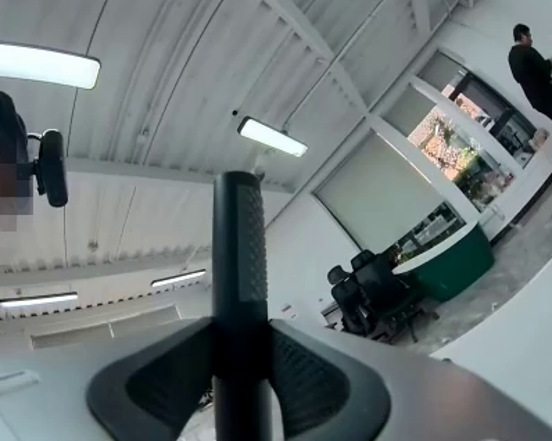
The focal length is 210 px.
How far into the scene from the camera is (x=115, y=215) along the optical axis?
6.454 feet

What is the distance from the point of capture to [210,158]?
2228 millimetres

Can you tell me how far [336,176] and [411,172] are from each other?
1232 mm

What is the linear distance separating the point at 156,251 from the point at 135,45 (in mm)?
2904

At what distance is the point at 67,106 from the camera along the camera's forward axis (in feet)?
2.985

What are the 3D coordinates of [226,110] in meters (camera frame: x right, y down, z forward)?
(-0.459, -1.085, 1.855)

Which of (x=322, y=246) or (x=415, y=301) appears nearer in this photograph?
(x=415, y=301)

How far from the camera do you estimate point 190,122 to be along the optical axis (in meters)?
1.720

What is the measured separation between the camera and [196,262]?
375.1cm

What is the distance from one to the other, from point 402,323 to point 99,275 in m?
4.194

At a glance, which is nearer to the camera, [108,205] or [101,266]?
[108,205]

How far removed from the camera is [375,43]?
6.960 feet

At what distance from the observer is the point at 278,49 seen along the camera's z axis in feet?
5.278

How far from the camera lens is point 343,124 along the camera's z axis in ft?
10.454

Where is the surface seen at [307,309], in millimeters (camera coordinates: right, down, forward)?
(615, 1682, 3790)

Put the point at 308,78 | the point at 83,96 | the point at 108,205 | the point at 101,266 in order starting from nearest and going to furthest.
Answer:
the point at 83,96 < the point at 108,205 < the point at 308,78 < the point at 101,266

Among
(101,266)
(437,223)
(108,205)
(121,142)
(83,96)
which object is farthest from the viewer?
(437,223)

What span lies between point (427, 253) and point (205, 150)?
10.008 feet

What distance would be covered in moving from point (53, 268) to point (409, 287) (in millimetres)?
4619

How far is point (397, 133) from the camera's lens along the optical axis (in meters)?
2.941

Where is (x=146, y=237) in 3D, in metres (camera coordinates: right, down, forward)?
(-1.848, 0.257, 2.630)

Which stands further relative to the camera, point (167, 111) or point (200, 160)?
point (200, 160)

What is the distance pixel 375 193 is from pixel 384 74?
1.893 m
